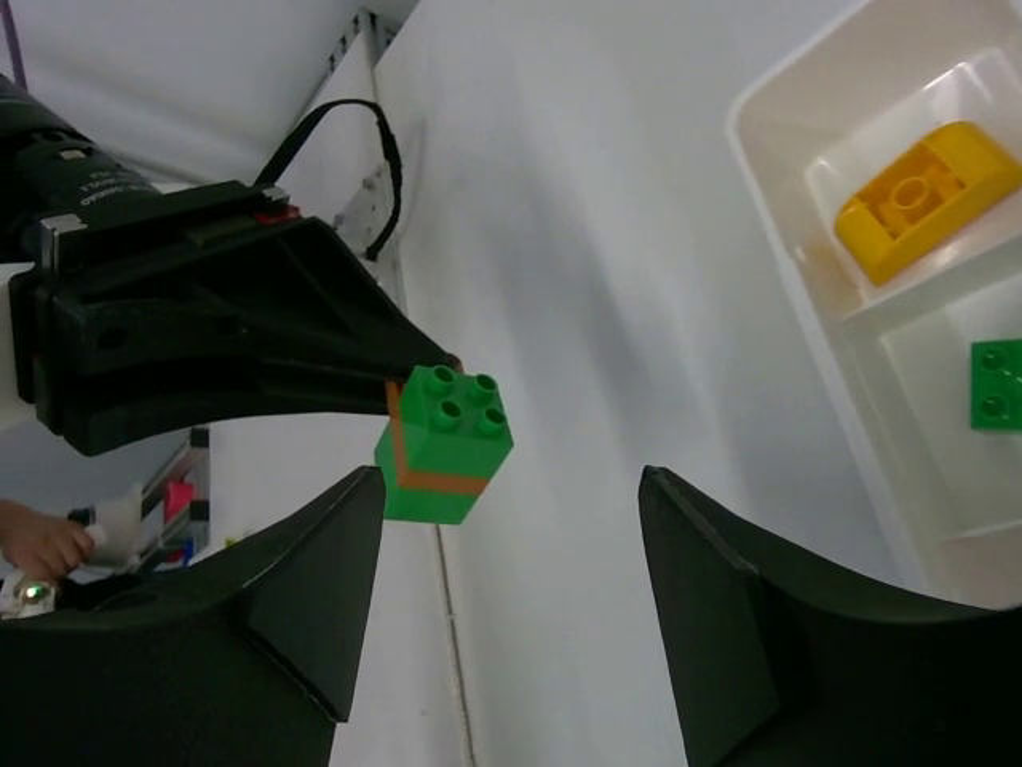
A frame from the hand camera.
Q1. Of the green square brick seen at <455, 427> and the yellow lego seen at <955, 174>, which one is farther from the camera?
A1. The yellow lego.

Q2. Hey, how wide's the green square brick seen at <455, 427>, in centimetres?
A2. 3.6cm.

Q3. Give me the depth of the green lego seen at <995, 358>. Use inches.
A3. 8.5in.

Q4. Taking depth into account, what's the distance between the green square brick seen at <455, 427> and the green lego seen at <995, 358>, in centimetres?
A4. 18.8cm.

